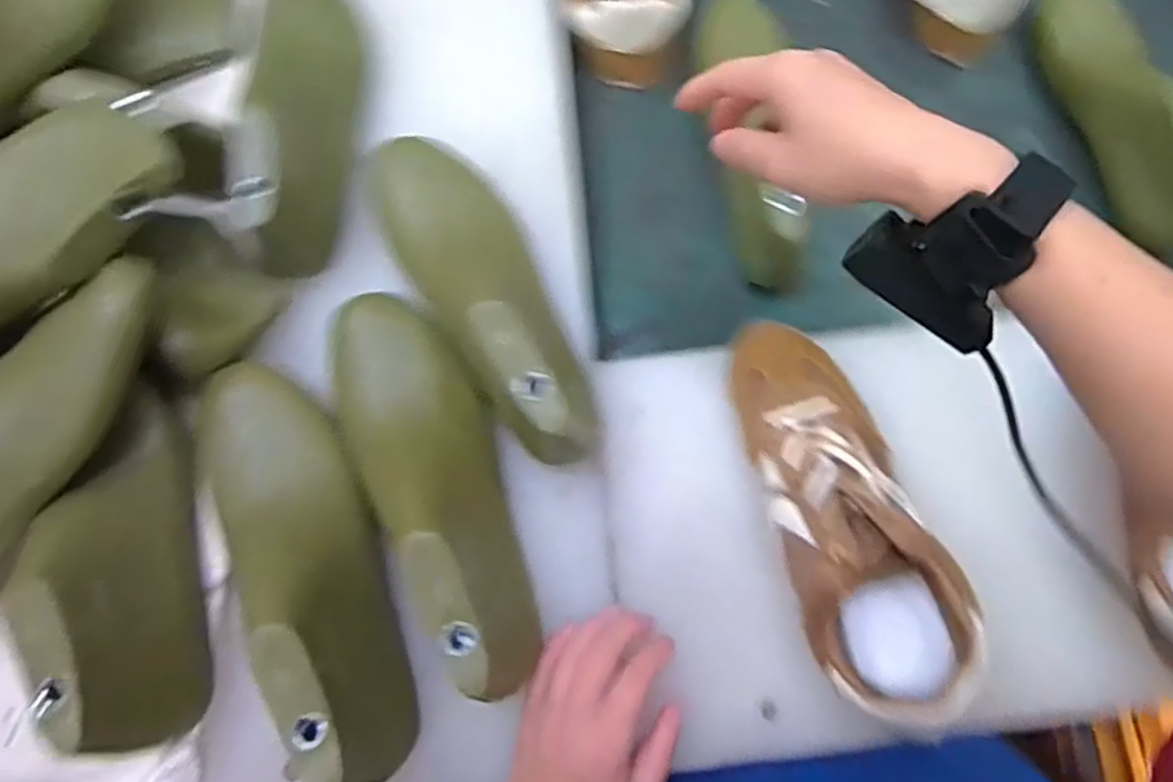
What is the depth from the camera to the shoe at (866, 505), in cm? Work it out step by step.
Opposite edges: (733, 342), (950, 724)
Physical span across the line of sight: about 25.9 cm
Apparent span = sqrt((950 - 733)^2 + (724 - 342)^2) = 439 px
Focal length: about 780 px
Depth = focal length * physical span / apparent span = 780 * 25.9 / 439 = 46.0 cm
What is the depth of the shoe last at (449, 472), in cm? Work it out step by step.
Opposite edges: (362, 294), (522, 689)
Physical span across the line of sight: about 24.9 cm
Apparent span = sqrt((522 - 362)^2 + (689 - 294)^2) = 426 px
Depth = focal length * physical span / apparent span = 780 * 24.9 / 426 = 45.6 cm
